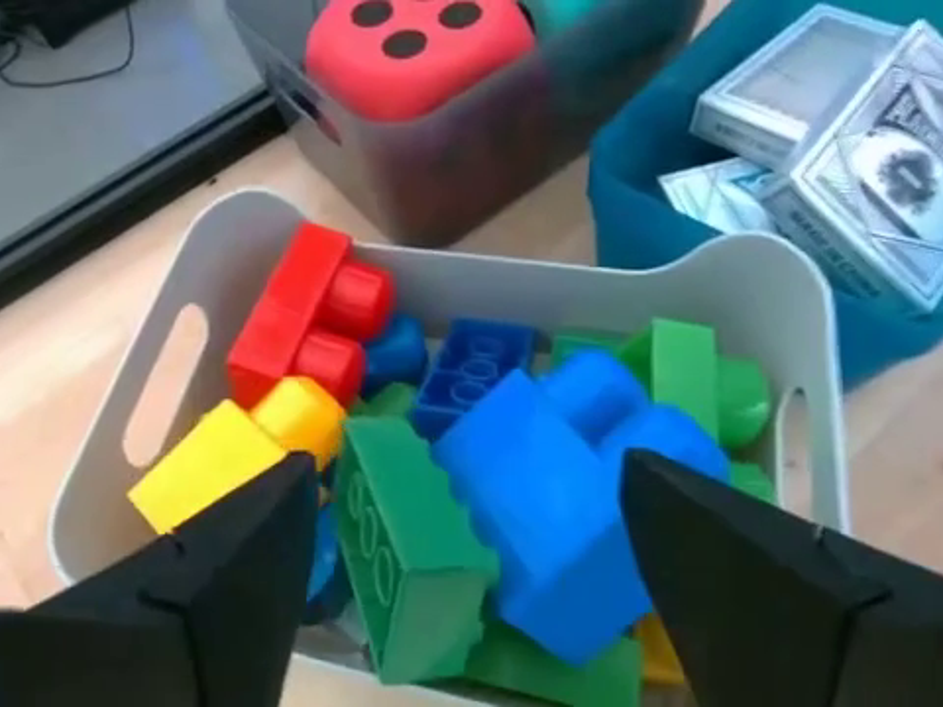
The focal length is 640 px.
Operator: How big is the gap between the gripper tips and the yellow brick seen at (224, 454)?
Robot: Approx. 94 millimetres
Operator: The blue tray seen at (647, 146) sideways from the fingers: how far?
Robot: Right: 89 millimetres
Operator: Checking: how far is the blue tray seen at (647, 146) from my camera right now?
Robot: Approx. 262 millimetres
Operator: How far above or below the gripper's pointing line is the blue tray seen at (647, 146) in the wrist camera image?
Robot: Up: 49 millimetres
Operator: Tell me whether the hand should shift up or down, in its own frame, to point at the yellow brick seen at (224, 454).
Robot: Down
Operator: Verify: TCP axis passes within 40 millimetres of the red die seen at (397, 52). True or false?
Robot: False
